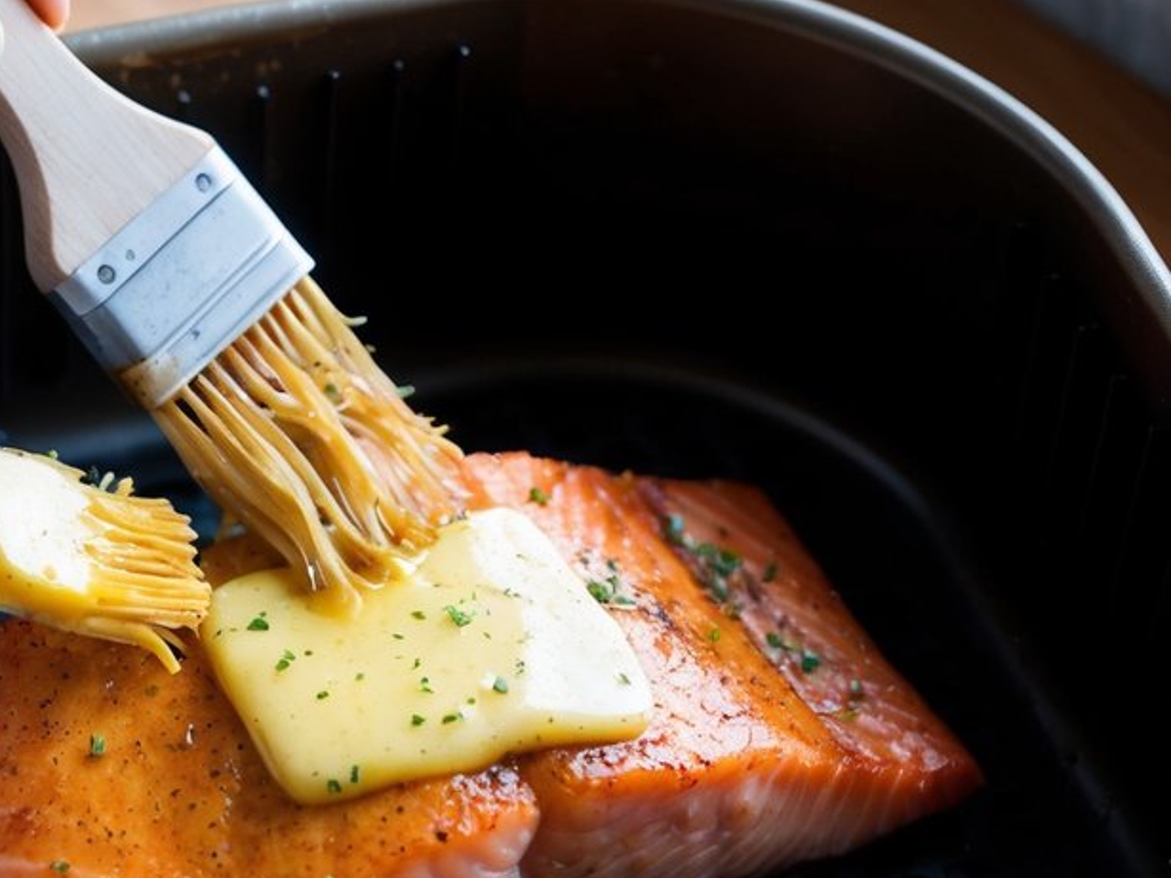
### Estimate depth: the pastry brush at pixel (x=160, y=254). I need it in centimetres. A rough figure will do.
The camera is separated from the pastry brush at pixel (x=160, y=254) by 60 cm.

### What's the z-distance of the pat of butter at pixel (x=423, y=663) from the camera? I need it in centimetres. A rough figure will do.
From the viewpoint of this photo, the pat of butter at pixel (x=423, y=663) is 60 cm away.

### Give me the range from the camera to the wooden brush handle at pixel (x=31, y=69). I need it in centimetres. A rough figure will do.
The distance from the camera to the wooden brush handle at pixel (x=31, y=69) is 61 cm.

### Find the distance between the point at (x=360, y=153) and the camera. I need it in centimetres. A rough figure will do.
The estimated depth of the point at (x=360, y=153) from the camera is 66 cm.

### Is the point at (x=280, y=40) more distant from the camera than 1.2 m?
no

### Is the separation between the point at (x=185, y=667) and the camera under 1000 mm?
yes

